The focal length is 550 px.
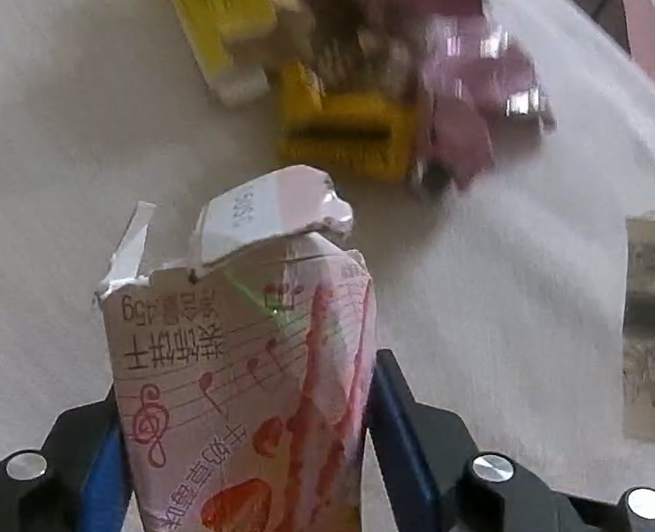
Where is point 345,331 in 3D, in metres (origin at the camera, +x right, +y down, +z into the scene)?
(0.003, 0.012, 0.095)

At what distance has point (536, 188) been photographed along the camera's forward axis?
0.896ft

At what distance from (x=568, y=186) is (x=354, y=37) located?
142 millimetres

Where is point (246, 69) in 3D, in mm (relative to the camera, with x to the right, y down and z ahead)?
(-35, -88, 232)

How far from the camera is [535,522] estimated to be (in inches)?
2.64

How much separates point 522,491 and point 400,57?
225 millimetres

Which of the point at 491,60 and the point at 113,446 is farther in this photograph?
the point at 491,60

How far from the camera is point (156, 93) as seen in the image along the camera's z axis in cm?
23.5

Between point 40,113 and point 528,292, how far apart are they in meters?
0.239

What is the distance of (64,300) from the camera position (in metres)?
0.185

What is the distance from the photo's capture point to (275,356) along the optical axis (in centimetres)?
9.2

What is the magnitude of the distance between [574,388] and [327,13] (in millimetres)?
217

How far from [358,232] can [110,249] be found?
0.102 m

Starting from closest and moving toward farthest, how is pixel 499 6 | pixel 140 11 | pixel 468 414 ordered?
pixel 468 414
pixel 140 11
pixel 499 6

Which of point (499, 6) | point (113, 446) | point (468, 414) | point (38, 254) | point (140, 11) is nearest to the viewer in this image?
point (113, 446)

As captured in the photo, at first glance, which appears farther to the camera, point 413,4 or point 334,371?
point 413,4

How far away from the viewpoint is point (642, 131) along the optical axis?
33.0cm

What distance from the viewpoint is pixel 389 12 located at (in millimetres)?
270

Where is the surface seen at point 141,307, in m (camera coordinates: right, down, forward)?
(-0.031, 0.007, 0.088)

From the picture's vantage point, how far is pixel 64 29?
0.239 m

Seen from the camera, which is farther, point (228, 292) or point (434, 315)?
point (434, 315)

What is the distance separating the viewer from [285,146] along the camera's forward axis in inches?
8.39

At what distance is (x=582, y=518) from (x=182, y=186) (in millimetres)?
192
